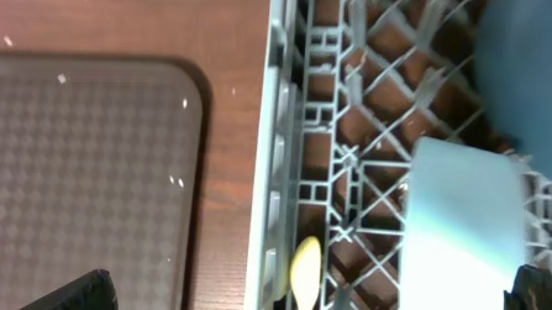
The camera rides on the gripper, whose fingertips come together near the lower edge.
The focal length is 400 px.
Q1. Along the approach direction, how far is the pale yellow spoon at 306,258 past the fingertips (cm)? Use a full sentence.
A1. For the fingertips to be even with the pale yellow spoon at 306,258, the arm must advance 17 cm.

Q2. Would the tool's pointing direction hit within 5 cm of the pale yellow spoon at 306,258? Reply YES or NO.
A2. NO

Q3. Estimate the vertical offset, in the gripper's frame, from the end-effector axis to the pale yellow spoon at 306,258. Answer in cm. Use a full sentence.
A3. The up/down move of the end effector in its own frame that lines it up with the pale yellow spoon at 306,258 is 13 cm down.

